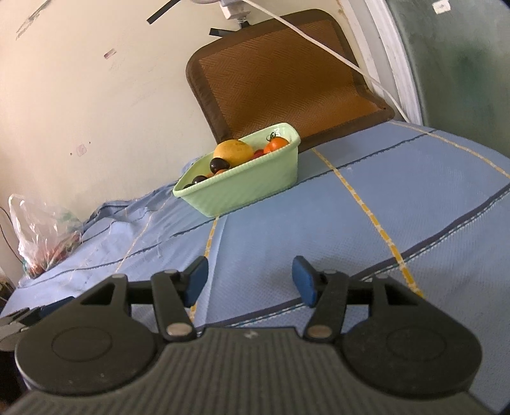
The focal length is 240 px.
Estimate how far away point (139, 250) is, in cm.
30.5
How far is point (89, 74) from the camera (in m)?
0.415
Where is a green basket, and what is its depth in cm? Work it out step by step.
Pixel: (271, 173)
Edges: (183, 199), (297, 148)
Span in pixels = √((297 − 183)² + (199 − 148)²) = 125 px
Real span ≈ 14.6 cm
Distance = focal length × real span ÷ span in pixels = 240 × 14.6 ÷ 125 = 28.0 cm
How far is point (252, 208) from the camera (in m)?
0.273
